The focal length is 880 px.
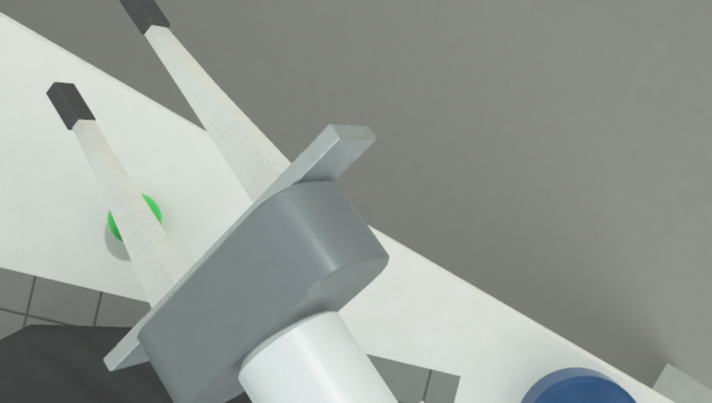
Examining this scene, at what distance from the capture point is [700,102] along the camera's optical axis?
4.540ft

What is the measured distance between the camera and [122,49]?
1378mm

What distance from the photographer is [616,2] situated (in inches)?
54.18

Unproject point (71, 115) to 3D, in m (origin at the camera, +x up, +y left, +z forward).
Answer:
(0.033, 0.111, 0.341)

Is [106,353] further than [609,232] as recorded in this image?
No

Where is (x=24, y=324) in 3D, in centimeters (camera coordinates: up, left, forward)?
(-9.5, 25.6, 67.7)

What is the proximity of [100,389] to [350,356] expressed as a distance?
26.5 cm

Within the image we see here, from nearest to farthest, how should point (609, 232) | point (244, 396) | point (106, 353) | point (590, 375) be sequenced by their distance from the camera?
point (244, 396) → point (106, 353) → point (590, 375) → point (609, 232)

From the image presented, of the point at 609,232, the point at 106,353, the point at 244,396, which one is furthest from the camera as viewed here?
the point at 609,232

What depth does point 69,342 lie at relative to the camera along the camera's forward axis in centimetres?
61.5

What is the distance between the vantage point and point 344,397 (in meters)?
0.27

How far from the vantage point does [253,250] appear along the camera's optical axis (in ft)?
0.91

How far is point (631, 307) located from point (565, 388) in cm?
80.7

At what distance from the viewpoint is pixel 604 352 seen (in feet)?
4.60

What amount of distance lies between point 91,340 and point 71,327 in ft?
0.17

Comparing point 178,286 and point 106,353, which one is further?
point 106,353

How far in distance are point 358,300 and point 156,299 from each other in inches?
14.41

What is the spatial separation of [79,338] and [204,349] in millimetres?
375

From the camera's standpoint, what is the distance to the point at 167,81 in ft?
4.53

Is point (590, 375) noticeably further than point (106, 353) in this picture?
Yes

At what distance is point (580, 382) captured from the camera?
2.117 ft

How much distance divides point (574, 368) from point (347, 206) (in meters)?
0.44

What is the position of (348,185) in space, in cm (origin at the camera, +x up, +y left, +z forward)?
(2.5, 1.3, 138.9)
